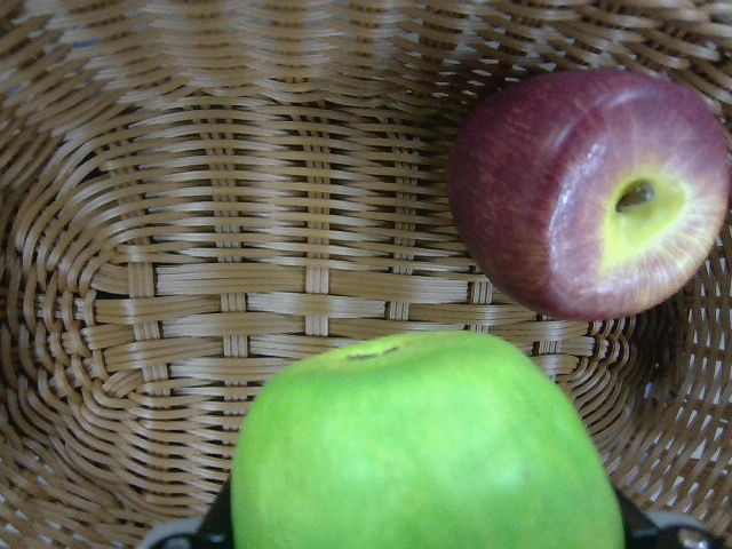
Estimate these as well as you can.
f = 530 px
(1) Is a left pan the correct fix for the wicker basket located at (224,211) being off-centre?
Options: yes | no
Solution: yes
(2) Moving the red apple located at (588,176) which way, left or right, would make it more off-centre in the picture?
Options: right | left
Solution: right
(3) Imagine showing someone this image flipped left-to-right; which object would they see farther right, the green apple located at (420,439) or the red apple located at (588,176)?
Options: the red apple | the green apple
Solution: the green apple
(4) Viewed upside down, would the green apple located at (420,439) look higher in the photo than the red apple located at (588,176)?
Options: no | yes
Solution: yes
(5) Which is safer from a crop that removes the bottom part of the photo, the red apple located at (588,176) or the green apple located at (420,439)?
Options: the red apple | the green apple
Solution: the red apple
